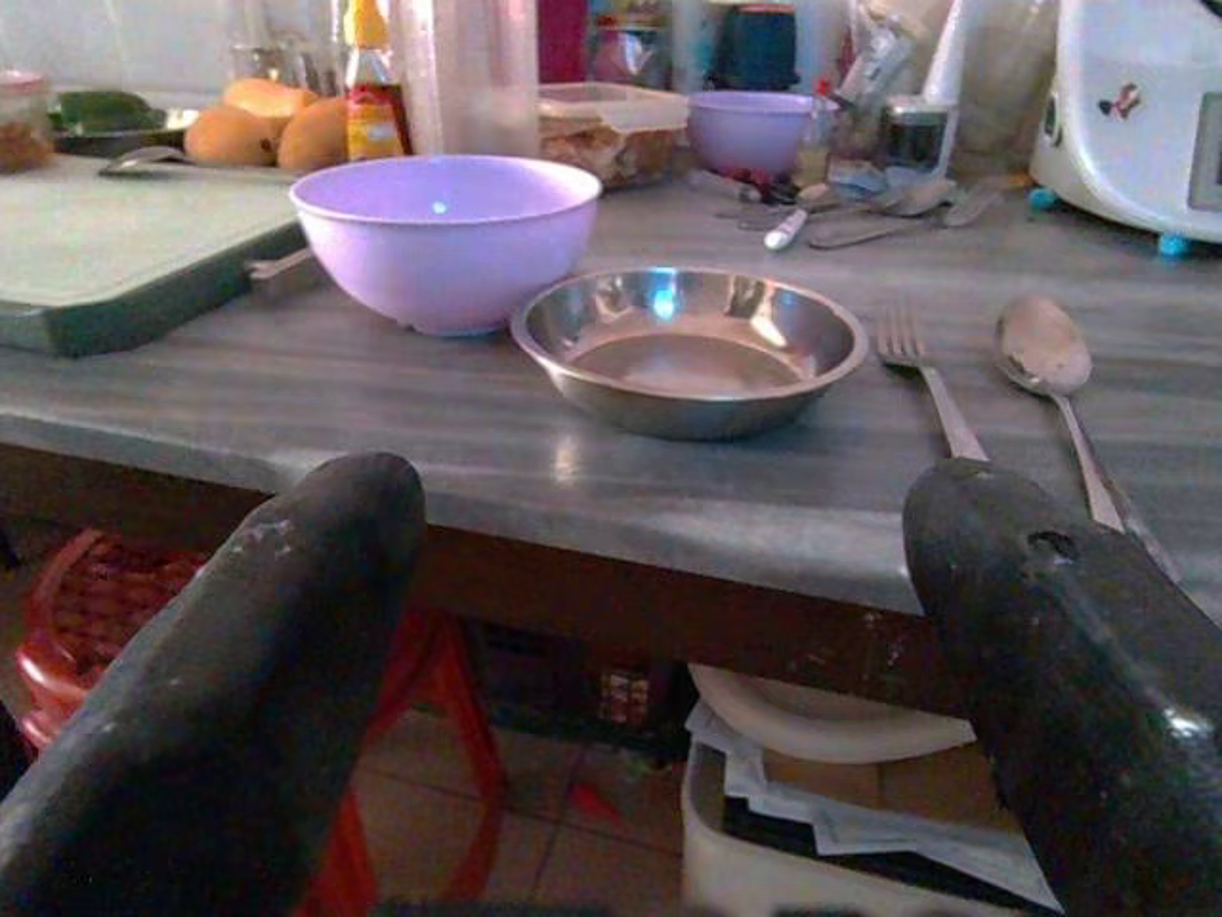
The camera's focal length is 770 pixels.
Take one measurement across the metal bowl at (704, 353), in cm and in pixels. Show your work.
True size ≈ 12.9 cm
Opposite edges: (527, 353), (865, 353)
Size in pixels = 865 − 527 = 338 px
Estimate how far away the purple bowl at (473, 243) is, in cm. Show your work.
True size ≈ 12.1 cm
Opposite edges: (314, 251), (587, 239)
Size in pixels = √((587 − 314)² + (251 − 239)²) = 273 px
Distance from the camera = focal length × true size ÷ size in pixels = 770 × 12.1 ÷ 273 = 34.1 cm
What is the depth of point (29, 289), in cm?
35.3
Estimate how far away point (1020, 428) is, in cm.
30.6
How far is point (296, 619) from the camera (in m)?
0.066
